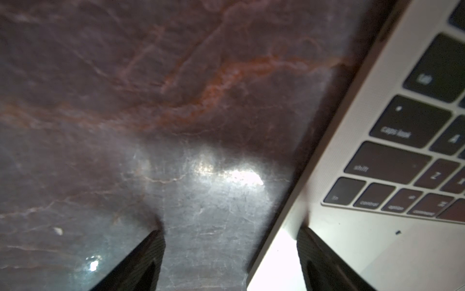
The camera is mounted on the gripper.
[request] How far would my fingertips travel in a straight line to get to the laptop seen at (376,196)? In inches, please. Roughly is fine.
[reply] 3 inches
